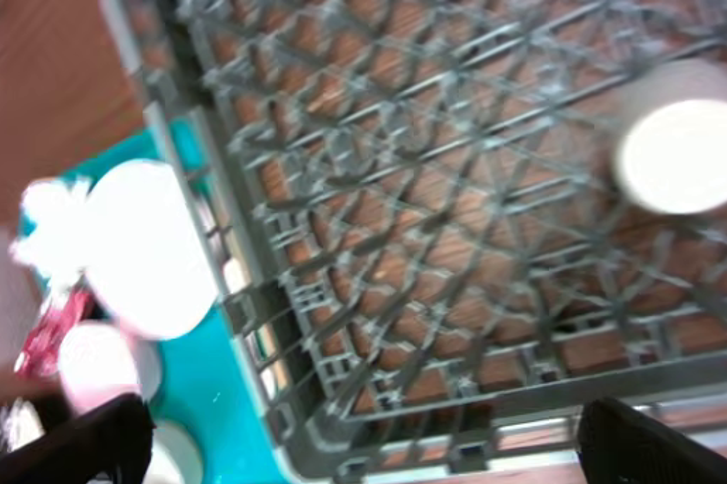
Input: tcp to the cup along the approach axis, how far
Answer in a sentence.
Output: The remaining forward travel before the fingers are even with the cup is 140 mm.
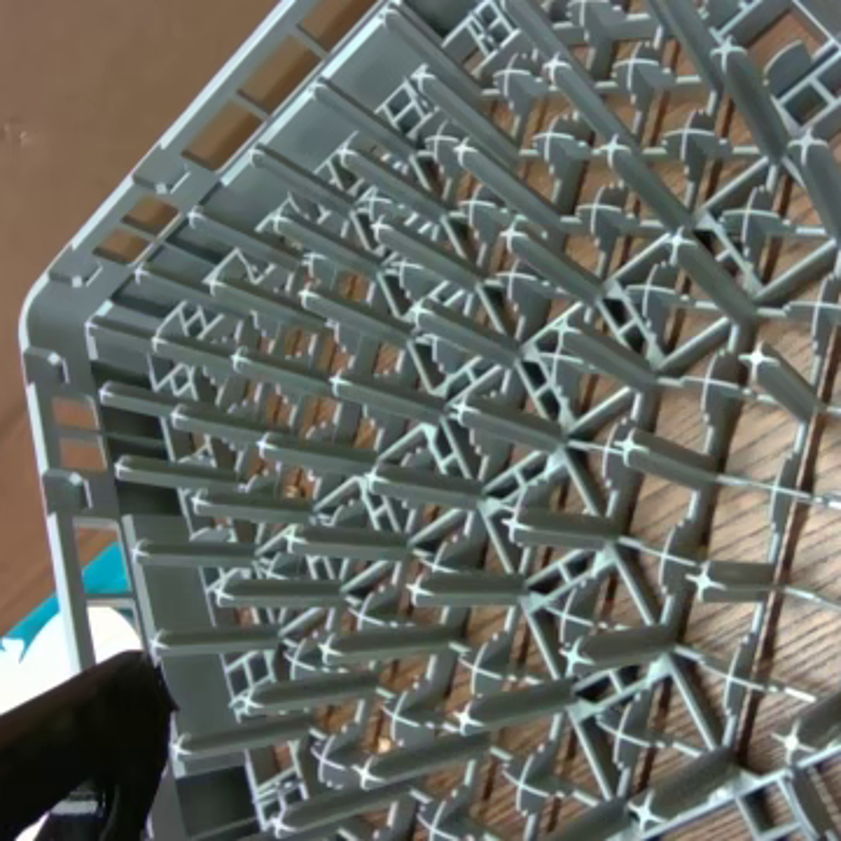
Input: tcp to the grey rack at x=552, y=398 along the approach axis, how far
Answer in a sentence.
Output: The remaining forward travel before the fingers are even with the grey rack at x=552, y=398 is 273 mm.
